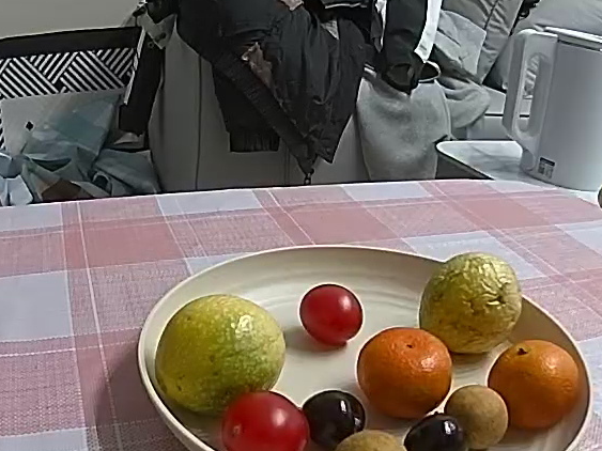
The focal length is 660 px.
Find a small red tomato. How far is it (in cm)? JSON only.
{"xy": [262, 424], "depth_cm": 22.9}
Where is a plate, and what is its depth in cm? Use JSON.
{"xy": [386, 279], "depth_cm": 36.2}
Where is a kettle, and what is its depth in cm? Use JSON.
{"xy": [571, 77], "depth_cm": 81.8}
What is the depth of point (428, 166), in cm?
128.7
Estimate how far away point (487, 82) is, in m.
1.578
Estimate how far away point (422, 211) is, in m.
0.506
